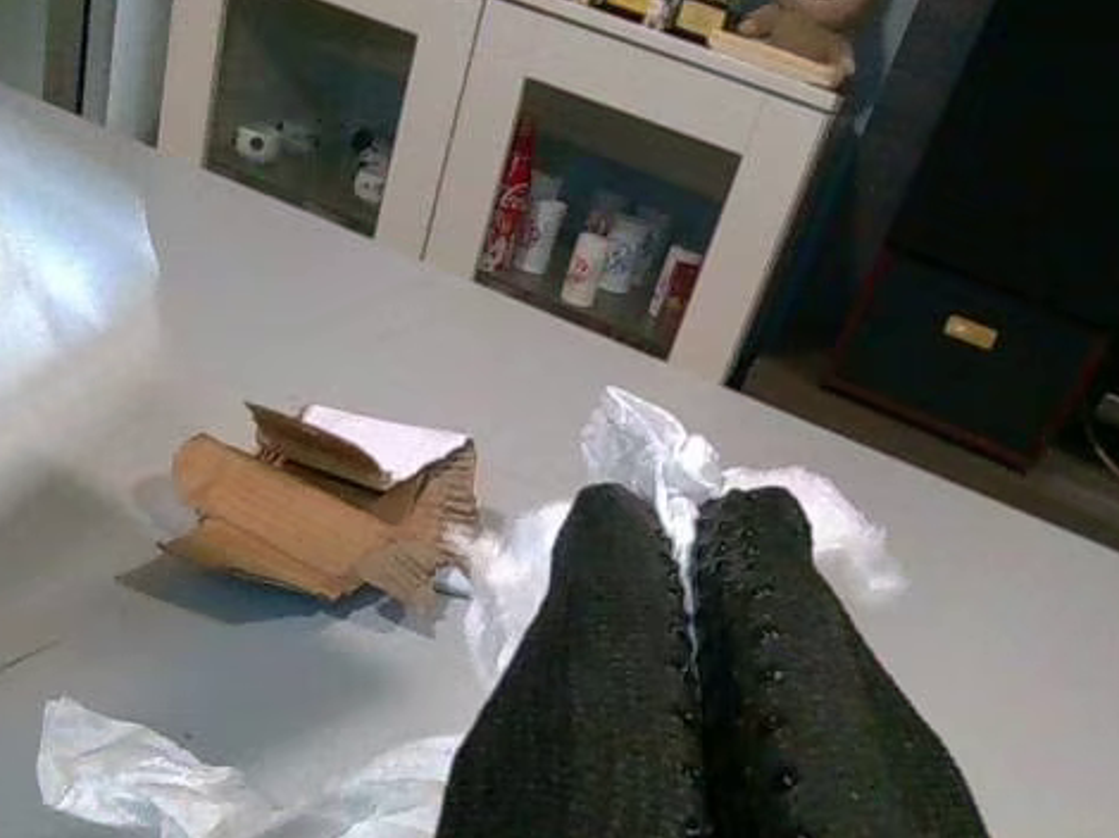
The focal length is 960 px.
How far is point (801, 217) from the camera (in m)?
1.00
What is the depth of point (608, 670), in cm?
6.6
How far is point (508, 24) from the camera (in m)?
0.96
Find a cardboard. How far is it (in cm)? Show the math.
Position in the image: (346, 503)
Edges: (174, 474), (471, 532)
Size in pixels = √((471 − 174)² + (532 − 474)²) = 303 px
Physical size ≈ 10.0 cm
Distance from the camera = focal length × physical size / size in pixels = 960 × 10.0 / 303 = 31.7 cm
